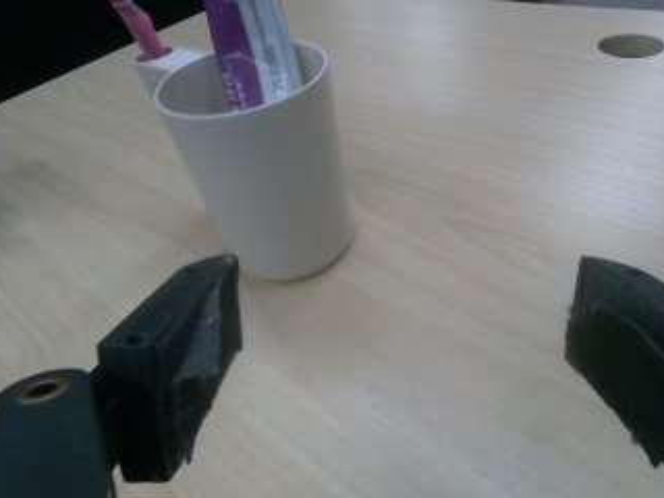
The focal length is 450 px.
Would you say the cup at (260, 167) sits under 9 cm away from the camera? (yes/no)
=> no
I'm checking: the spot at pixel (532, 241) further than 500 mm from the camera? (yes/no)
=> no
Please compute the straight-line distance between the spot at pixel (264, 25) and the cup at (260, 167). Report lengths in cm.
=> It's about 6.7 cm.
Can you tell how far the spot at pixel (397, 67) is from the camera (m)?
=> The spot at pixel (397, 67) sits about 0.406 m away.
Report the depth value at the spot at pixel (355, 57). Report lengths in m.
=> 0.438 m, roughly.
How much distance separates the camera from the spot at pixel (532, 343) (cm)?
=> Roughly 18.7 cm.
